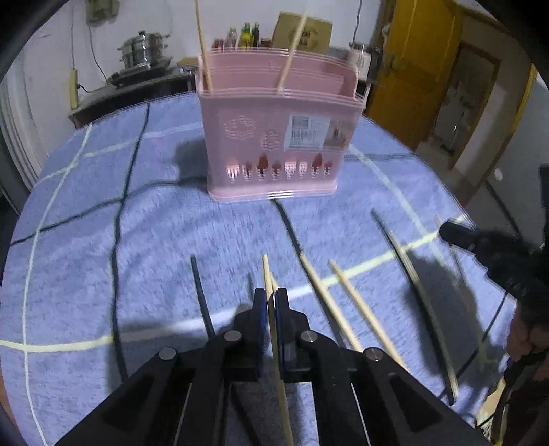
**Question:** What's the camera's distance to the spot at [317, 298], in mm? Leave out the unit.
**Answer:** 157

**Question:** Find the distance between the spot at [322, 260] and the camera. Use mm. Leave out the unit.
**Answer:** 176

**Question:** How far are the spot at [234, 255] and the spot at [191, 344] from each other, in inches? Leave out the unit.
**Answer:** 3.1

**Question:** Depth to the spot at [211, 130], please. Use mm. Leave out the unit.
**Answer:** 147

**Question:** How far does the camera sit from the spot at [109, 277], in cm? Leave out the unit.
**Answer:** 14.0

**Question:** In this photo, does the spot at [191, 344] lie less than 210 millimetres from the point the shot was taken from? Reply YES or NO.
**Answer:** YES

